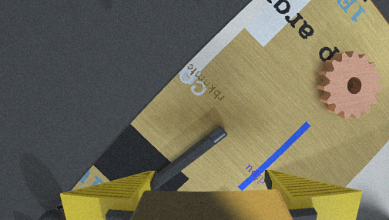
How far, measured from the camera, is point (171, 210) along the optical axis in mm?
86

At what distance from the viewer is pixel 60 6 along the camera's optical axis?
21.7cm

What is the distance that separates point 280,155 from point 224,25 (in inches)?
4.66

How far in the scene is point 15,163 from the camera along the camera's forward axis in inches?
9.63

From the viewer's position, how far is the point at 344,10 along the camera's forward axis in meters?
0.204

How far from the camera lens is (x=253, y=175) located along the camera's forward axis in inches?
9.13

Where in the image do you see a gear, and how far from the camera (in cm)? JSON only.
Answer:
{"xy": [339, 84], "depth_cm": 20.1}

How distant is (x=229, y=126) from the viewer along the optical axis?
22.6 cm

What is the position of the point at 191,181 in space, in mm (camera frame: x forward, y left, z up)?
(235, 3, -62)

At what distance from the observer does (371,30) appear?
205mm

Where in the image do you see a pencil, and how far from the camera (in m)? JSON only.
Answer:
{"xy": [191, 155], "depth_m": 0.221}

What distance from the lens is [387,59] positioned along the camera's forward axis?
0.684ft

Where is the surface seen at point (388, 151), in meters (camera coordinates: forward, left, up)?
(0.223, -0.189, -0.042)
